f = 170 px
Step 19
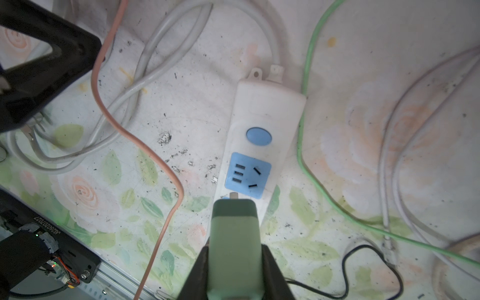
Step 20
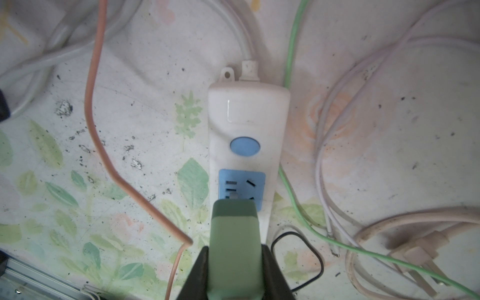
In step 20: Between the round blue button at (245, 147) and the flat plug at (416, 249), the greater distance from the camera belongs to the flat plug.
